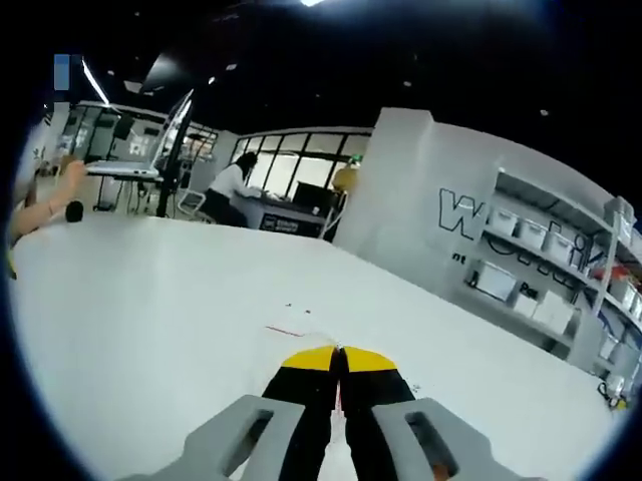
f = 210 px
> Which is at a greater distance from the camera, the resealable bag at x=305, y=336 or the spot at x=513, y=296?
The spot at x=513, y=296 is the more distant one.
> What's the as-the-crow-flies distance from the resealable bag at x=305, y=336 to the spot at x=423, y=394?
Best guess: 0.183 m.
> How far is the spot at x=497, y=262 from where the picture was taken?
Maybe 1.846 m.
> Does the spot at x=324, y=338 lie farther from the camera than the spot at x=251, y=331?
Yes
